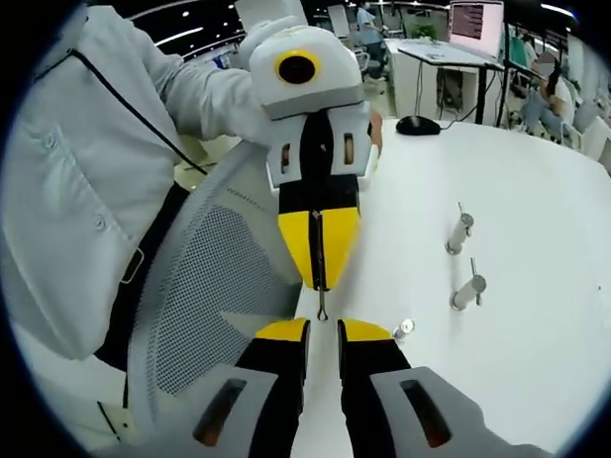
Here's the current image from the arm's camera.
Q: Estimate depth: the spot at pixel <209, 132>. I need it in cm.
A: 26.1
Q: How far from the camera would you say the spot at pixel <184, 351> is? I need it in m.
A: 0.178
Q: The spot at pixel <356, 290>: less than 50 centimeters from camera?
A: yep
